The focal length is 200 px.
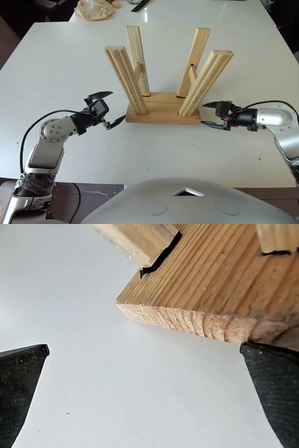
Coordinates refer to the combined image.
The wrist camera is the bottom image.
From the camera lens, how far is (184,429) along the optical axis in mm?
127

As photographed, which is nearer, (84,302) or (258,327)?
(258,327)

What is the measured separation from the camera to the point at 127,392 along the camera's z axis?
15.3 centimetres

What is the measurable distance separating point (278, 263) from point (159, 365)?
0.322 ft

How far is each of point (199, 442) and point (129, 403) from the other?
5.4cm

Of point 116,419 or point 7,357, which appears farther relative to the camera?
point 116,419

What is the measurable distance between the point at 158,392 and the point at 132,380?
0.023m

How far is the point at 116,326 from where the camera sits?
0.192 metres

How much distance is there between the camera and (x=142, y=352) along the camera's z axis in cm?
16.7

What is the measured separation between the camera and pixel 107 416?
148mm

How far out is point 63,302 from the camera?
24.3cm

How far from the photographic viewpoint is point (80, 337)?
201 mm

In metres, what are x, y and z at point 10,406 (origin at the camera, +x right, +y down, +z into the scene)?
(-0.049, 0.025, 0.069)

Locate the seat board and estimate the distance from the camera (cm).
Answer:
(237, 276), 9.6 cm

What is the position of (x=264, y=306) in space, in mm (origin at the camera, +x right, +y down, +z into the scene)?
(45, -12, 83)

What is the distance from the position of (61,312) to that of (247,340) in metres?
0.207

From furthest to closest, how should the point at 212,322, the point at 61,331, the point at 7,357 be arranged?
the point at 61,331 → the point at 212,322 → the point at 7,357

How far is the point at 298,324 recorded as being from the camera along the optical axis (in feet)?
0.244
